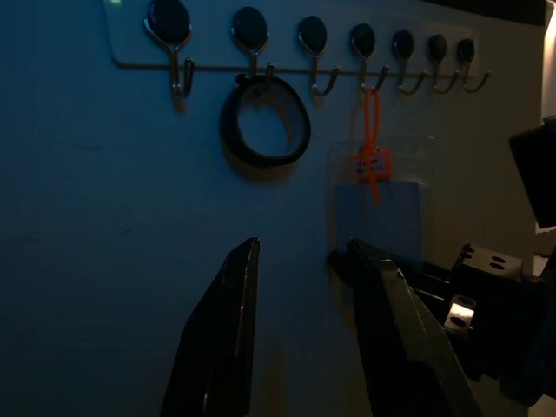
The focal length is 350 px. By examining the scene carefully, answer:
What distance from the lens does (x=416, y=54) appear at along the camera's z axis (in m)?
0.27

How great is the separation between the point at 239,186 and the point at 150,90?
6.4cm

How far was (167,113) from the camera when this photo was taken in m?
0.16

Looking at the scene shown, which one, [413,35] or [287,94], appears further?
[413,35]

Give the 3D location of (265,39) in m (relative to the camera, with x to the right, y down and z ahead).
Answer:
(-0.007, -0.089, 0.181)

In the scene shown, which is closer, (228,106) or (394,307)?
(394,307)

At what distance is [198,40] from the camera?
0.16 metres

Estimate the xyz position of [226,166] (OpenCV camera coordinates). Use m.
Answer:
(-0.027, -0.023, 0.182)

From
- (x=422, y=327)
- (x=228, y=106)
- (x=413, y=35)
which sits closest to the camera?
(x=422, y=327)

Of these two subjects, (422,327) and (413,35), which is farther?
(413,35)

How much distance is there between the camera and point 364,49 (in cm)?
22.8

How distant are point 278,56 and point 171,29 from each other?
0.06 metres

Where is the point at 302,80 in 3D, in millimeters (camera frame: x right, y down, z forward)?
(14, -77, 204)

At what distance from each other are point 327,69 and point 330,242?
0.362 feet

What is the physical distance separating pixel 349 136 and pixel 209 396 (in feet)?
0.64

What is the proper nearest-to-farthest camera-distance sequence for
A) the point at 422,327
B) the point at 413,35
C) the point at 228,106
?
1. the point at 422,327
2. the point at 228,106
3. the point at 413,35

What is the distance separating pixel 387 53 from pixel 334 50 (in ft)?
0.18

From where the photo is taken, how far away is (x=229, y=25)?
0.17 m

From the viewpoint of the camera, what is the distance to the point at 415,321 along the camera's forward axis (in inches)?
2.86

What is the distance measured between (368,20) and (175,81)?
0.475 feet

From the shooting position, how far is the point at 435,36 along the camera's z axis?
0.904ft

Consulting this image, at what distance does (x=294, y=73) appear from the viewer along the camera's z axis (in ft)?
0.66

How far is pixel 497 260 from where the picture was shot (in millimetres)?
195
